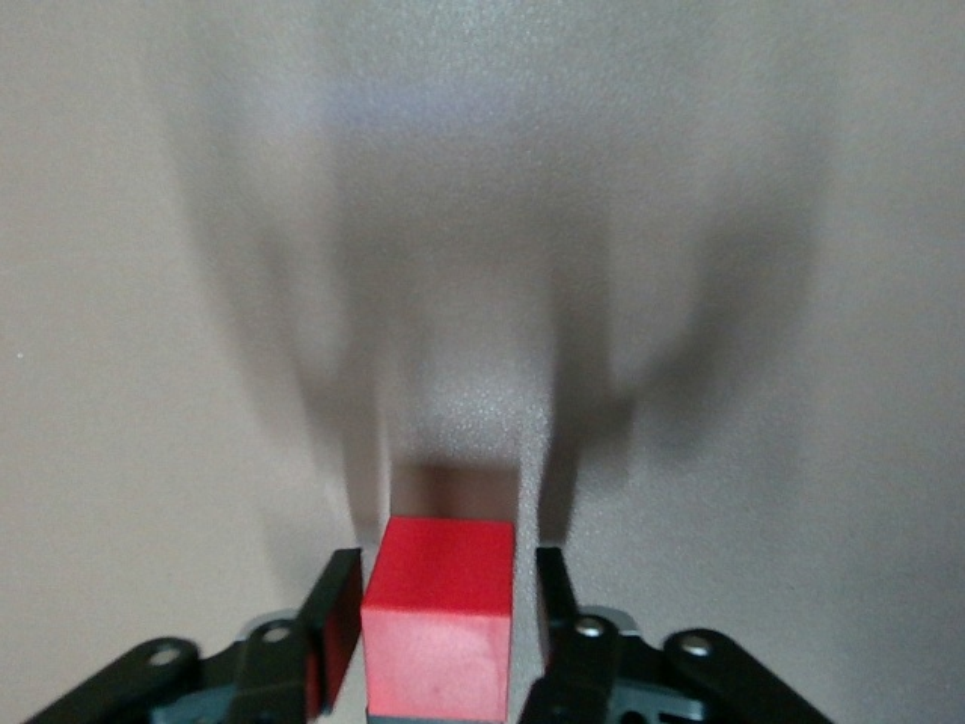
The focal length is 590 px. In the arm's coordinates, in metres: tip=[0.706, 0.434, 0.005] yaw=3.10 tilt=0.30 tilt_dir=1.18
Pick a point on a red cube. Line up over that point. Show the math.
Red cube: pixel (438, 607)
Going straight down, the gripper lands at: (447, 577)
Gap right in the image: about 0.003 m
Gap up in the image: about 0.020 m (measured parallel to the ground, though from here the point appears below the landing spot)
Image right, in the arm's axes = (cos(yaw), sin(yaw)) = (cos(3.10), sin(3.10)) = (-0.999, 0.042)
Image up, in the arm's axes = (-sin(yaw), cos(yaw)) = (-0.042, -0.999)
Move = gap right * image right + gap up * image up = 0.003 * (-0.999, 0.042) + 0.020 * (-0.042, -0.999) = (-0.004, -0.020) m
New position = tip + move = (0.706, 0.434) + (-0.004, -0.020) = (0.702, 0.414) m
Distance to move = sqrt((-0.004)^2 + (-0.020)^2) = 0.02040 m
Already lined up (within 0.02 m)? 0.02040 >= 0.02, so no
